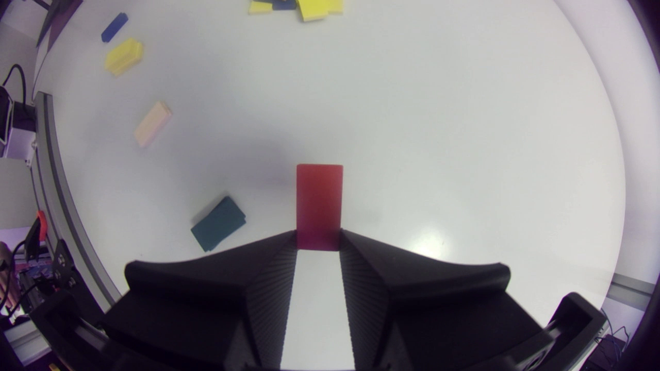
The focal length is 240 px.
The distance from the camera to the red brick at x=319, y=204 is 0.13 m.
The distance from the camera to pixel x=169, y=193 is 0.17 m.
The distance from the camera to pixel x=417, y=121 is 0.17 m.
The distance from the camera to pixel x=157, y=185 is 0.17 m.
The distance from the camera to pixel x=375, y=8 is 0.18 m.
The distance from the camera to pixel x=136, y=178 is 0.17 m.
